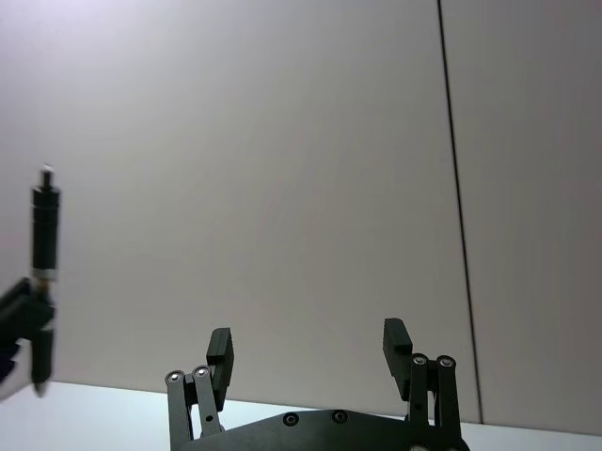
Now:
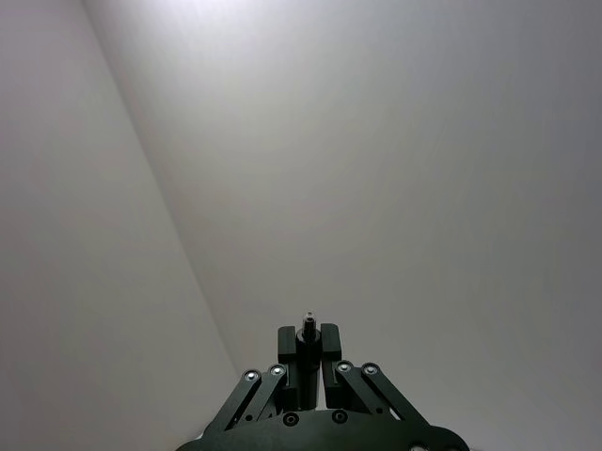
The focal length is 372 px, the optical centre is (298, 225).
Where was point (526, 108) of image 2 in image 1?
[320, 96]
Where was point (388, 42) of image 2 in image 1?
[220, 12]
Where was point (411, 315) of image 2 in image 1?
[217, 275]
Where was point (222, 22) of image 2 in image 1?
out of view
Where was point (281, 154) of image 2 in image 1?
[105, 101]
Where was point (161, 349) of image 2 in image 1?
out of view
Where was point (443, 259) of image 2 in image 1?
[248, 222]
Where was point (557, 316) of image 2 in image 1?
[328, 273]
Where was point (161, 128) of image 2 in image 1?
out of view
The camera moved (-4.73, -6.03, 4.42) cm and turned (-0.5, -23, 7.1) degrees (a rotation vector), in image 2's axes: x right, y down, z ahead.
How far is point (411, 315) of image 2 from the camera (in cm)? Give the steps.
Match in image 1: (217, 275)
Lens distortion: small
Corrected for the turn = (217, 275) rotated by (0.5, 23, -7.1) degrees = (375, 272)
Parallax in y = 272 - 315 = -43 px
Pixels from centre = 272 - 225 = 47 px
Depth = (focal length * move down - pixels from centre * move ahead) / parallax = (372 * (-6.03) - 47 * 4.42) / (-43) = (-2243.16 - 207.74) / (-43) = -2450.9 / (-43) = 57.0 cm
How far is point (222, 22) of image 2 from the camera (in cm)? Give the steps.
Match in image 1: out of view, so can't triangulate
Estimated depth ~ 57.6 cm
